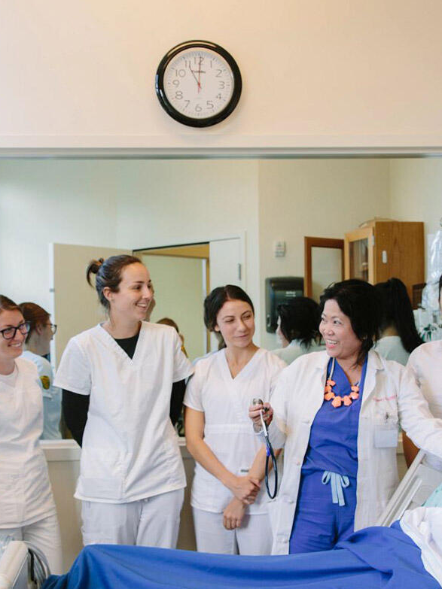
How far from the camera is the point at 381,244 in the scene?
3333 millimetres

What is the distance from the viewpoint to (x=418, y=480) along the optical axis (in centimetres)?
259

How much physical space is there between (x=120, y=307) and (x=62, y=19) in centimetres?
111

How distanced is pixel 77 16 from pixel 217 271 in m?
1.09

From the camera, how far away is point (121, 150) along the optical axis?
3047mm

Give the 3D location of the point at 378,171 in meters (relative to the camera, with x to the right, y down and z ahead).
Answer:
(0.61, -0.48, 3.22)

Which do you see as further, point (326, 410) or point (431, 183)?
point (431, 183)

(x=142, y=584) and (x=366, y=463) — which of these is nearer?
(x=142, y=584)

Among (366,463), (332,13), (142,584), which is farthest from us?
(332,13)

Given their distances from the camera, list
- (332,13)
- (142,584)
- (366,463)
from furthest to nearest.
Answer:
(332,13), (366,463), (142,584)

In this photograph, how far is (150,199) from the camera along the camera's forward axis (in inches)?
125

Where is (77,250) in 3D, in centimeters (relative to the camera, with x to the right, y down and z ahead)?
(-57, -18, 319)

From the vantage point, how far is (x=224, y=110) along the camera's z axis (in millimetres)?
3054

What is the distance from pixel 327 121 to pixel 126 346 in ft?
3.75

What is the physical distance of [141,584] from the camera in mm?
2034

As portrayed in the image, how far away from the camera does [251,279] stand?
3.26m

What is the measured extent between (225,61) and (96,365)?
1.22 metres

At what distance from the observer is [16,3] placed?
9.89ft

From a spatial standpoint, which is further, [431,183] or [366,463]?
[431,183]

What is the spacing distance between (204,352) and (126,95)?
3.34ft

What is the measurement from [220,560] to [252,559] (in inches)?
3.6

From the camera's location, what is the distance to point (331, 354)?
272 centimetres

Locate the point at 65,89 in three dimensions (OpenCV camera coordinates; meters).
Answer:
(-0.58, -0.76, 3.02)
